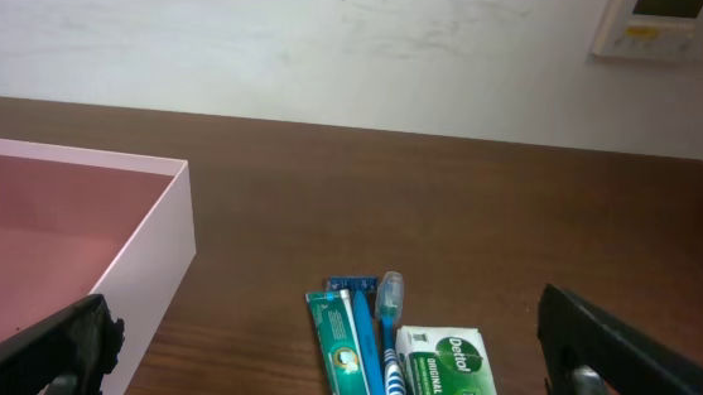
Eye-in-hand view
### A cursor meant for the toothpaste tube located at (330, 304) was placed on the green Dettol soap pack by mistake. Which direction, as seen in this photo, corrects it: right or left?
left

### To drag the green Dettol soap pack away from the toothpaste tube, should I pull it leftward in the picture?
no

